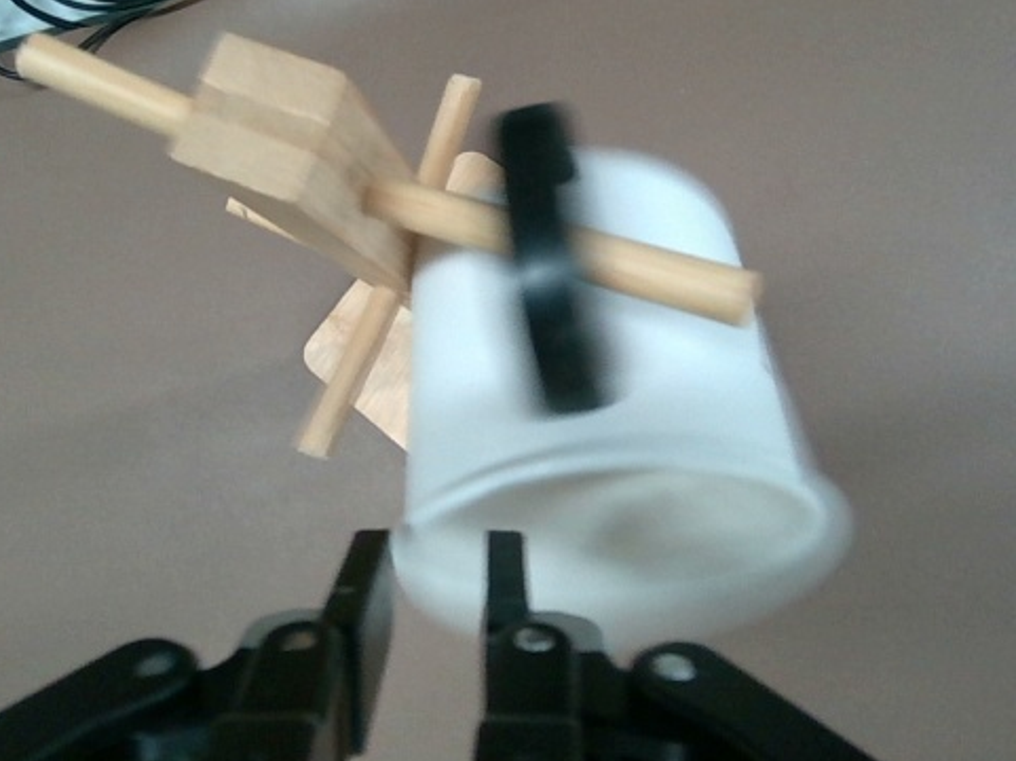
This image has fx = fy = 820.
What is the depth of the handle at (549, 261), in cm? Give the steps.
Actual size ≈ 5.8 cm
Edges: (528, 107), (570, 413)
Size in pixels = √((570 − 528)² + (413 − 107)²) = 309 px
Distance from the camera = focal length × actual size ÷ size in pixels = 820 × 5.8 ÷ 309 = 15.4 cm
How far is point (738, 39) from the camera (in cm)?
47.9
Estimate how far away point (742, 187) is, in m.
0.465
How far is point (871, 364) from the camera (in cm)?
44.1
